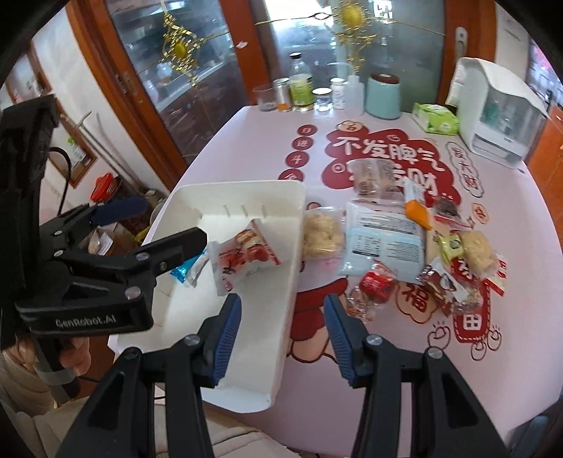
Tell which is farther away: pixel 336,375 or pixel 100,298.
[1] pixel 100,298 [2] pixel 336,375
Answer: 2
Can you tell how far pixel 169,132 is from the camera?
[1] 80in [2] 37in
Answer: 2
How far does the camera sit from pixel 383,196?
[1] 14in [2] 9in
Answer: 1
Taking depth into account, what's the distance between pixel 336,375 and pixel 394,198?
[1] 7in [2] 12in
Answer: 2
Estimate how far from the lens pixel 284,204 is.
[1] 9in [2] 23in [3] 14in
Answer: 3
